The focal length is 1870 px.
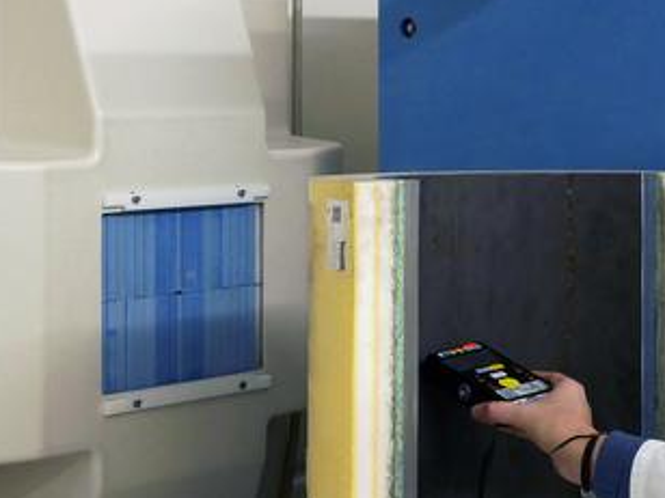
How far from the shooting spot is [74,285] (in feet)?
6.12

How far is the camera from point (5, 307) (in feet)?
5.94

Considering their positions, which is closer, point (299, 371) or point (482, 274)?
point (482, 274)

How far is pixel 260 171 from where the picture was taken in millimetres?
2075

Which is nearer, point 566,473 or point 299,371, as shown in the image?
point 566,473

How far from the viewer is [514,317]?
181cm

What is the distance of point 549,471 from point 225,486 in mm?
405

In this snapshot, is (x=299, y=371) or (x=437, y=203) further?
(x=299, y=371)

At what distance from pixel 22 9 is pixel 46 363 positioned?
1.17 feet

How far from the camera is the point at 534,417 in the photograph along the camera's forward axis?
172 centimetres

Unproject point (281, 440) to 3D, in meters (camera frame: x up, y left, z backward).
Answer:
(-0.22, 0.06, -2.18)

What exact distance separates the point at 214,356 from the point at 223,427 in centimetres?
8

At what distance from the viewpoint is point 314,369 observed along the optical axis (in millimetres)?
1672

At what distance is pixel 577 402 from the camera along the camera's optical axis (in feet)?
5.75

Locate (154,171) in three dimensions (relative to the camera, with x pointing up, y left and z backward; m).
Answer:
(0.08, 0.18, -1.94)

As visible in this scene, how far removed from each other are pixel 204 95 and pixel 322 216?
43 centimetres

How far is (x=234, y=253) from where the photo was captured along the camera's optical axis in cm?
205

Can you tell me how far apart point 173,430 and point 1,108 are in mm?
384

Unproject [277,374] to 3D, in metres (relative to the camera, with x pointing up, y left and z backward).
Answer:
(-0.14, 0.06, -2.12)

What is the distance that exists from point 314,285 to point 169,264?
35 centimetres

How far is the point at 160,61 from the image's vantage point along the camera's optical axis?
1977mm
